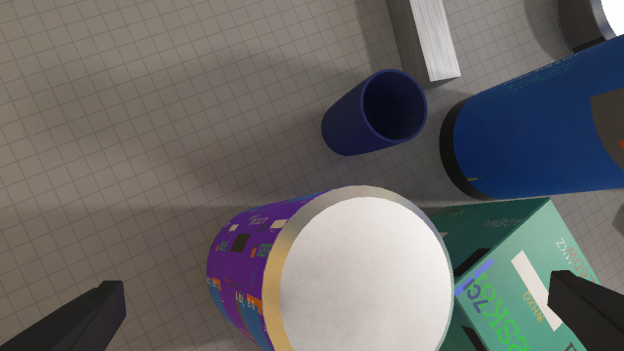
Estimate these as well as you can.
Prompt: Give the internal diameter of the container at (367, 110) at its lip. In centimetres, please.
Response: roughly 3.3 centimetres

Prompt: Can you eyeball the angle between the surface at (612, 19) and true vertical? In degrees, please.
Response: roughly 89°

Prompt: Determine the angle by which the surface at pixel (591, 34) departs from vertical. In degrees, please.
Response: roughly 0°

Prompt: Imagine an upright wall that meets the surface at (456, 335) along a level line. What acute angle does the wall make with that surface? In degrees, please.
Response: roughly 0°

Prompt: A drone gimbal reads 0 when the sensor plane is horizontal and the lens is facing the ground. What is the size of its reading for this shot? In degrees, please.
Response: roughly 21°

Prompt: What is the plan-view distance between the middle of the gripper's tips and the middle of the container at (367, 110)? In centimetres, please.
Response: roughly 10.1 centimetres

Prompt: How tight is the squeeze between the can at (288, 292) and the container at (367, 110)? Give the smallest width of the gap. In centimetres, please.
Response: roughly 3.9 centimetres

